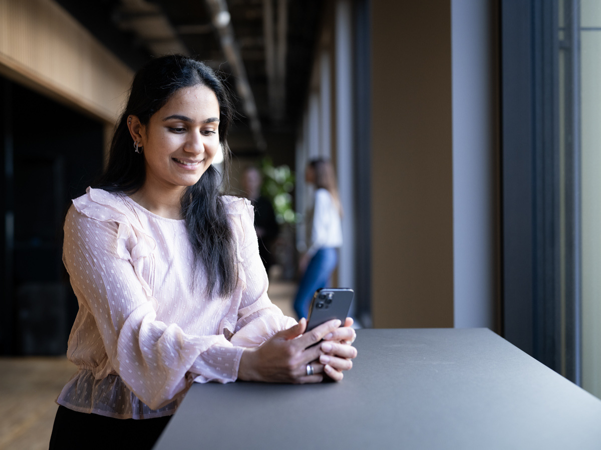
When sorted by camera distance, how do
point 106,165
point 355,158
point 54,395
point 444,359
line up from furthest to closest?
1. point 355,158
2. point 54,395
3. point 106,165
4. point 444,359

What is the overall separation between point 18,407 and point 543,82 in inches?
144

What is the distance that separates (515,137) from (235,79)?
23.6ft

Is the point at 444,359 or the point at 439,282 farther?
the point at 439,282

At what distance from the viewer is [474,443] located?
2.69 feet

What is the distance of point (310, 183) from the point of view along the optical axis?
16.4 ft

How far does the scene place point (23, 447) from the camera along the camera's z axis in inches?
117

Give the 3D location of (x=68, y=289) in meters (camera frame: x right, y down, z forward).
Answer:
(-2.20, 0.62, 5.19)

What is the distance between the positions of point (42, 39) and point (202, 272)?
327cm

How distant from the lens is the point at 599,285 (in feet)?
5.00

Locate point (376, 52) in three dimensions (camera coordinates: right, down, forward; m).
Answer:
(0.42, -0.96, 3.02)

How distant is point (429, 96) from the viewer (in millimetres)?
2121

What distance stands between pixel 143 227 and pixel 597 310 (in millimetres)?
1268

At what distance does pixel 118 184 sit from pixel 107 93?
13.9ft

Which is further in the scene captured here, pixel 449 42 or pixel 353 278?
pixel 353 278

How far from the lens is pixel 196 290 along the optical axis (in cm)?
144

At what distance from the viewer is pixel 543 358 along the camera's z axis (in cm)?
179

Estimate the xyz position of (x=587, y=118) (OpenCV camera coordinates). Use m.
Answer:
(0.83, -0.31, 1.57)

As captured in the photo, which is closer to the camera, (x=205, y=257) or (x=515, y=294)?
(x=205, y=257)

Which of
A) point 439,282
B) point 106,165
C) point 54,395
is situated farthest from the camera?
point 54,395

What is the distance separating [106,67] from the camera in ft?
17.5

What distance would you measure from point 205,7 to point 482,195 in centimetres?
474

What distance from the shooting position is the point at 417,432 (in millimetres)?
855
